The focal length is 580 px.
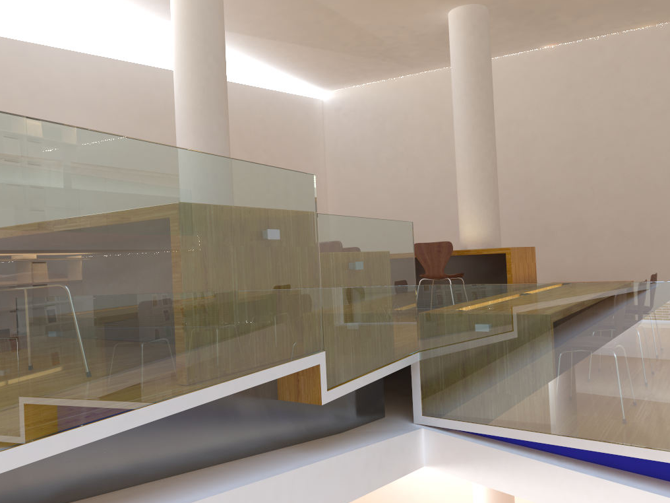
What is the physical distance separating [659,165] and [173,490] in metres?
6.62

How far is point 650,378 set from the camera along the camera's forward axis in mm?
2695

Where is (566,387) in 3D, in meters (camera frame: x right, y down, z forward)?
(1.16, 0.68, 2.93)

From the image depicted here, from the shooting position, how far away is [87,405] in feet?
4.92

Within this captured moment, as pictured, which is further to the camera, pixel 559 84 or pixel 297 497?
pixel 559 84

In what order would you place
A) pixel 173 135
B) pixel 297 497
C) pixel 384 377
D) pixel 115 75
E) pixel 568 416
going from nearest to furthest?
pixel 297 497 < pixel 568 416 < pixel 384 377 < pixel 115 75 < pixel 173 135

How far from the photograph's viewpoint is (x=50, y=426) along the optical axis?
1407 mm

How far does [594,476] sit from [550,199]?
5.06 m

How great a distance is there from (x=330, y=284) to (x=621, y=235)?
5.47 meters

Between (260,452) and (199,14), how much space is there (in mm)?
3540

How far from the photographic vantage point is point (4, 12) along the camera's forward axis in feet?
17.4

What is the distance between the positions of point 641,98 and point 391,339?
5.35m

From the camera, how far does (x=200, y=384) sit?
1863 millimetres

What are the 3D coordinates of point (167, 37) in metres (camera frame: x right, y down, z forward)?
(-1.94, -2.47, 6.77)

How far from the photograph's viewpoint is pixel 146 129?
641 centimetres

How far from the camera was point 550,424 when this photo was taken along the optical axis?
2985mm

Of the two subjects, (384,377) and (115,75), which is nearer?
(384,377)

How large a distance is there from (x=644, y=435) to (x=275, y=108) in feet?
21.9

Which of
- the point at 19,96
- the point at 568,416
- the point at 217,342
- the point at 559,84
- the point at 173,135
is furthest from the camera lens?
the point at 559,84

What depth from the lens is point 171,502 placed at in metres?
1.75

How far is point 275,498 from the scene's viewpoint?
2.12m

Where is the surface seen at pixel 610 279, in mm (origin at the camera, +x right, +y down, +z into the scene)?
(3283, 333, 6960)

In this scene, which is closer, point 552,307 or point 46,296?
point 46,296
